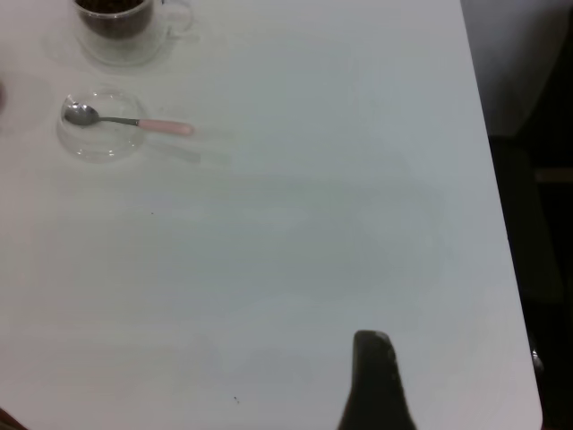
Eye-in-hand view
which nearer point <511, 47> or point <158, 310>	Point <158, 310>
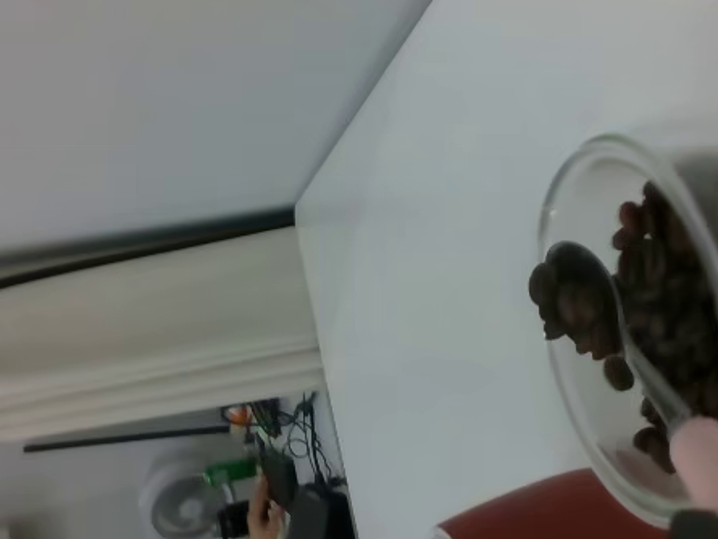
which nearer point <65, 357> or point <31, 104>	Point <31, 104>
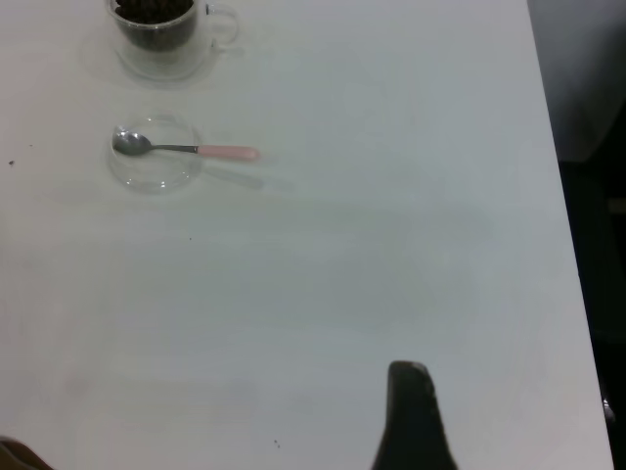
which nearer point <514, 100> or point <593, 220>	Point <514, 100>
